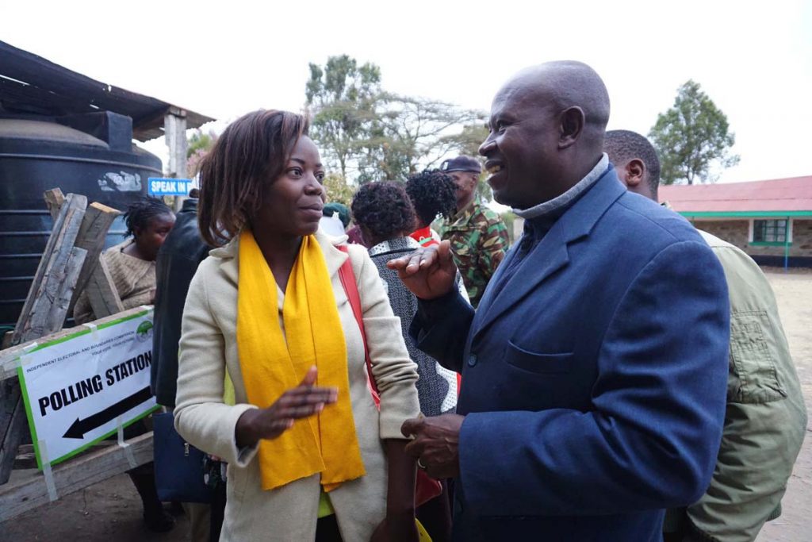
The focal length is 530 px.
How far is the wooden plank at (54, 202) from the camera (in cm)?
314.1
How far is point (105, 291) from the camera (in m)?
3.240
